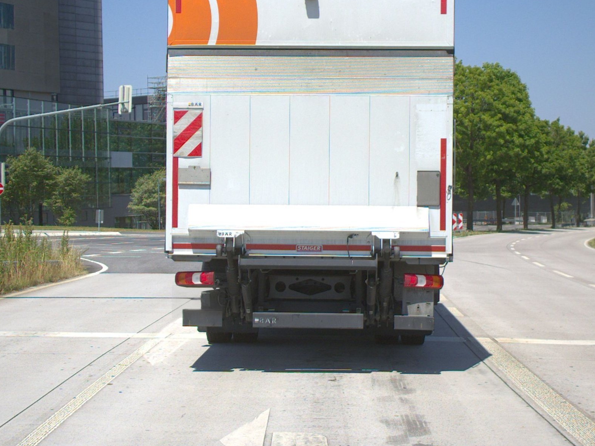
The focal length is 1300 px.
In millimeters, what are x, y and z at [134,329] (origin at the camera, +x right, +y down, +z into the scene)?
(-1998, 1300, 15902)

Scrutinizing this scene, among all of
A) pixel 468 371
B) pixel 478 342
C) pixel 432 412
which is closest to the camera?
pixel 432 412

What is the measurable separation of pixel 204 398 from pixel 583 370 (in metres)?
4.07

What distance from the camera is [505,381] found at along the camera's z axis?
11.5 meters

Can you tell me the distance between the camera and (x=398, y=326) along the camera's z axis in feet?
38.4

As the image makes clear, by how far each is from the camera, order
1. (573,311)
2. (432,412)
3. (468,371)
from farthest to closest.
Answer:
(573,311) > (468,371) > (432,412)

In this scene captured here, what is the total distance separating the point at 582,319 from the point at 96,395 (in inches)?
381

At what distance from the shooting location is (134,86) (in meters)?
60.7

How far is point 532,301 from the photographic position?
21614 millimetres

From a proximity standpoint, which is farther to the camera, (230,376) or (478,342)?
(478,342)

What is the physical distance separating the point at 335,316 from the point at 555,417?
2741 millimetres

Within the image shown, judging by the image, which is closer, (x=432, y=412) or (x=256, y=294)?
(x=432, y=412)

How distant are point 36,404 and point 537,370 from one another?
16.0 ft

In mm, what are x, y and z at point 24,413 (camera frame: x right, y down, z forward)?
(-2006, 1392, 9525)

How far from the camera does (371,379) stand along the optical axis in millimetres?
11509

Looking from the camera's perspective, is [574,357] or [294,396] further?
[574,357]

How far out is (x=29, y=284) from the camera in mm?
22828

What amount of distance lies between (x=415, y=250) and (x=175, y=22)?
2840mm

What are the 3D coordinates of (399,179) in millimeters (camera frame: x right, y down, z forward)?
(882, -370, 11238)

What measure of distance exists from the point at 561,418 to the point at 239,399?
8.19 ft

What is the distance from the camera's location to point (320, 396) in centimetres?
1043

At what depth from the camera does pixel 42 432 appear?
8.67 m

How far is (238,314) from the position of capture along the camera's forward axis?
11.7 metres
